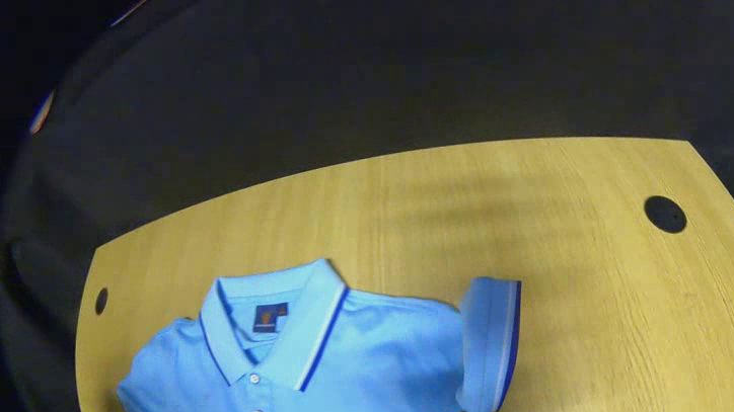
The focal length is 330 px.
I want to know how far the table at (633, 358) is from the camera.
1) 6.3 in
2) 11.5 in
1) 6.3 in
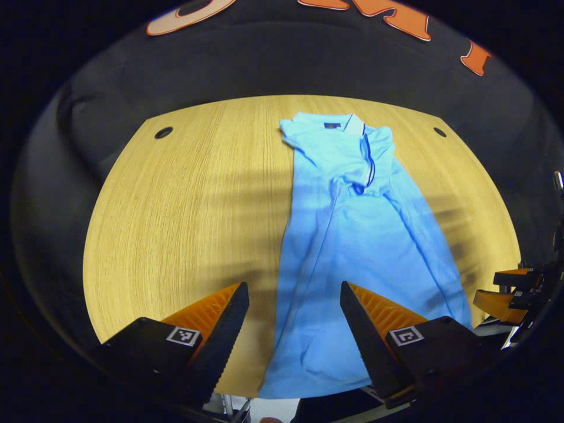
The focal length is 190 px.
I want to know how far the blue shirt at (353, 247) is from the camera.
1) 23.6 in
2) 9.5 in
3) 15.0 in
2) 9.5 in
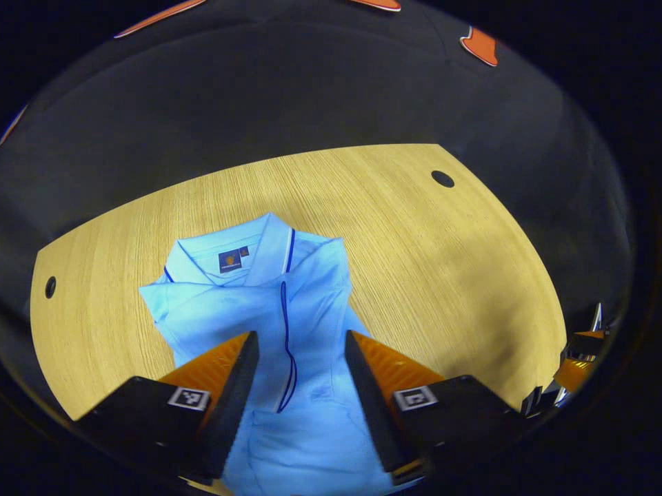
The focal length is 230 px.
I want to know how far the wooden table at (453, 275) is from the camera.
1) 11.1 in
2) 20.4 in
1) 11.1 in
